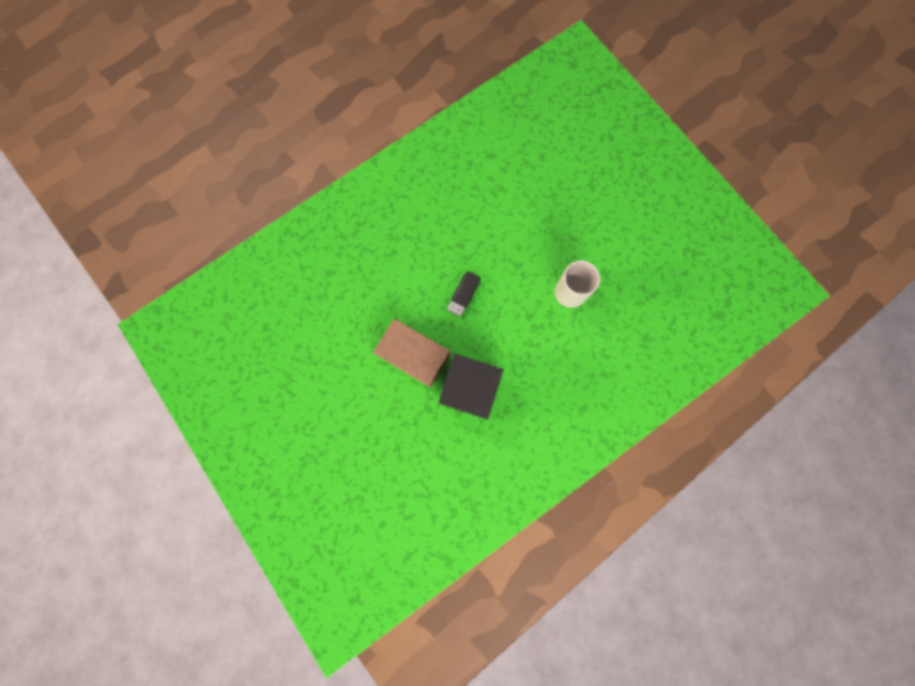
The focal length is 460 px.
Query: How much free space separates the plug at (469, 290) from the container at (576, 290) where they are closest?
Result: 7 cm
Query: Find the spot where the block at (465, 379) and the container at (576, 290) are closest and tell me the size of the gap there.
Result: 9 cm
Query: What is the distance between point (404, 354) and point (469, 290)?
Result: 9 cm
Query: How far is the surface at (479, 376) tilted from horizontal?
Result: 0°
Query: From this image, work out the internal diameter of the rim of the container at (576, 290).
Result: 3 cm
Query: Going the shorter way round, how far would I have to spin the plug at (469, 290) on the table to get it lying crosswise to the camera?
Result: 63°
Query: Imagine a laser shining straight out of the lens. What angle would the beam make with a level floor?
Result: 80°
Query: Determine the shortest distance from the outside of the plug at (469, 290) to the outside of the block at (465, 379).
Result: 4 cm
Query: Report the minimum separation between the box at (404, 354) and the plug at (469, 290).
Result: 3 cm
